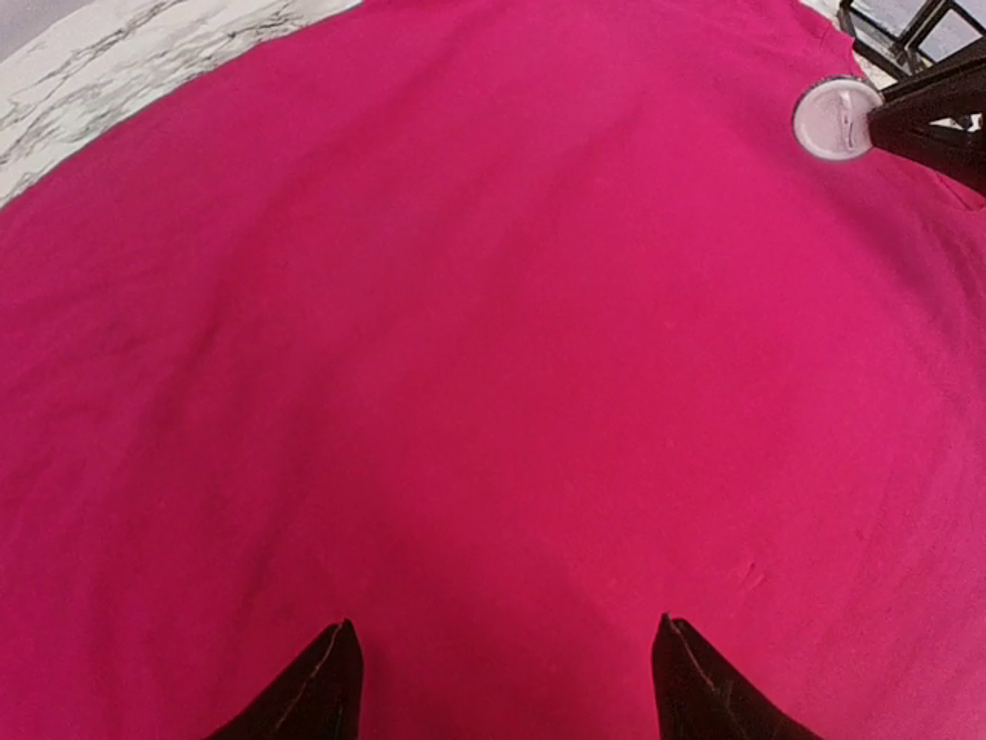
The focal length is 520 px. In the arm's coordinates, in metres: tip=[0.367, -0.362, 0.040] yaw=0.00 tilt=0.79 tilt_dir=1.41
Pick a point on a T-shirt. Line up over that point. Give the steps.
T-shirt: pixel (467, 330)
Spot straight below the gripper: (489, 631)
Error right in the image ≈ -0.005 m
Error up in the image ≈ 0.082 m
Image right, in the arm's axes = (cos(yaw), sin(yaw)) = (cos(0.00), sin(0.00)) = (1.000, 0.000)
Image up, in the arm's axes = (-sin(yaw), cos(yaw)) = (0.000, 1.000)
Move = error right × image right + error up × image up = -0.005 × (1.000, 0.000) + 0.082 × (0.000, 1.000) = (-0.005, 0.082) m
Target = tip + move = (0.367, -0.362) + (-0.005, 0.082) = (0.362, -0.280) m
Length of the move = √((-0.005)² + 0.082²) = 0.082 m
Lined up before moving (within 0.02 m)? 0.082 ≥ 0.02, so no
